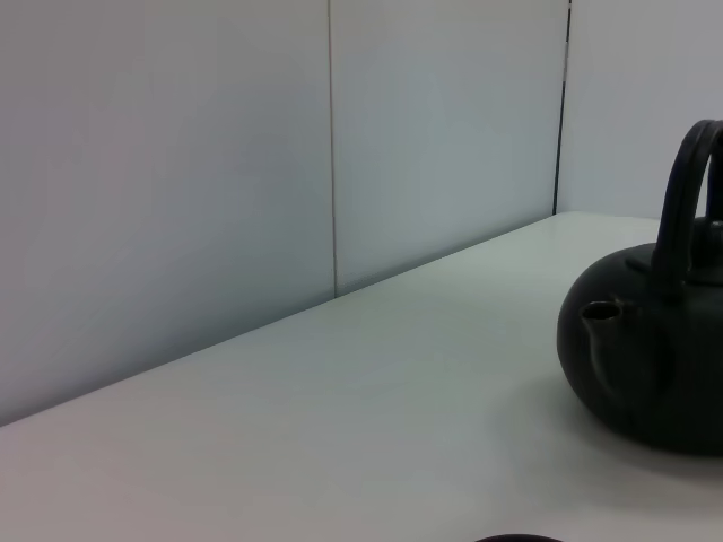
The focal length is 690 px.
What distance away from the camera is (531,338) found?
48.9 cm

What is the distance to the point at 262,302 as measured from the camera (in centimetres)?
54.6

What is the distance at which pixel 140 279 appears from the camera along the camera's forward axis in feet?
1.52

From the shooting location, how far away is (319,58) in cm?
53.8

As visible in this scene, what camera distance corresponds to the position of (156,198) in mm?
460

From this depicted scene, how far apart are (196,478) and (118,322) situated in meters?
0.16

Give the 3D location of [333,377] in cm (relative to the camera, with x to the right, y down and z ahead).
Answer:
(-1.3, 6.6, 43.6)

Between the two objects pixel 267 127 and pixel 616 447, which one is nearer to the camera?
pixel 616 447

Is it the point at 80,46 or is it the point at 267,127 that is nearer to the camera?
the point at 80,46

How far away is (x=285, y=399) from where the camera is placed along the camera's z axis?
0.41 meters

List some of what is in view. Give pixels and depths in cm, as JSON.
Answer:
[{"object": "teapot", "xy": [655, 349], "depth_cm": 30.5}]

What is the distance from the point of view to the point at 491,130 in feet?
2.43

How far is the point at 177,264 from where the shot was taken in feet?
1.58

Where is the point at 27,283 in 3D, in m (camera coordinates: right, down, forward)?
(-0.192, 0.006, 0.409)

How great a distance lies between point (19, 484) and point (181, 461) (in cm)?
7.5

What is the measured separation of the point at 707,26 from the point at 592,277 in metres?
0.52

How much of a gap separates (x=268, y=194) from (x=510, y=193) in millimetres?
365

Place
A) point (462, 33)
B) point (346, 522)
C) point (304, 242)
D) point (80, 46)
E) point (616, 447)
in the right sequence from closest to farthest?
point (346, 522), point (616, 447), point (80, 46), point (304, 242), point (462, 33)
